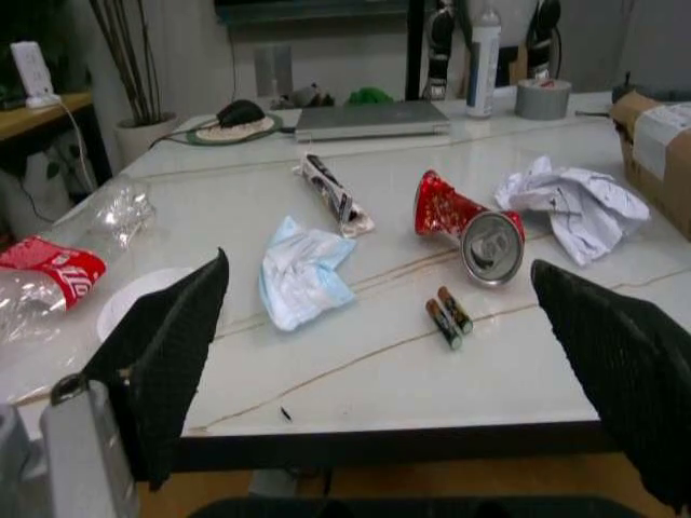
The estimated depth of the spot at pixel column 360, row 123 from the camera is 70 cm.
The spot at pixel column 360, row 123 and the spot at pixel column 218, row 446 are 56 cm apart.
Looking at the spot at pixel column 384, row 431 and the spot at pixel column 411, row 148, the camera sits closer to the spot at pixel column 384, row 431.
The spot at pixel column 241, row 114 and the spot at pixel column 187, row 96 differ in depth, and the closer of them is the spot at pixel column 241, row 114.
